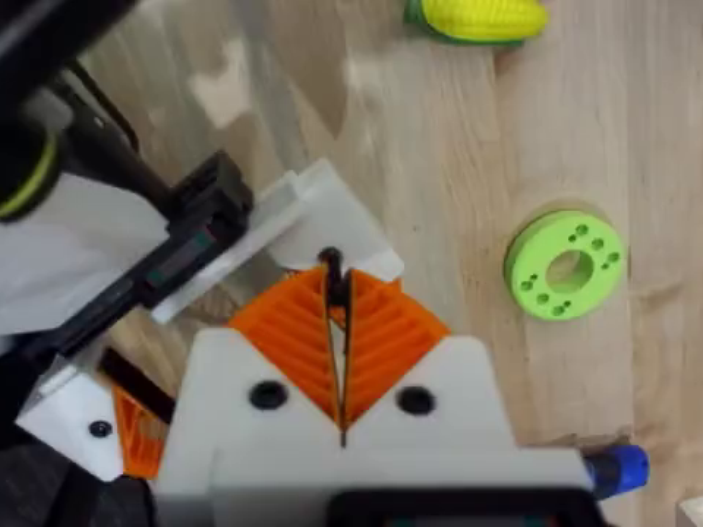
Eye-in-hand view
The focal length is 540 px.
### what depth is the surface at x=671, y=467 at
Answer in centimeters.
Approximately 55.5 centimeters.

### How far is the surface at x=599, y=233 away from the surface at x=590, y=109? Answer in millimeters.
Just about 91 millimeters.

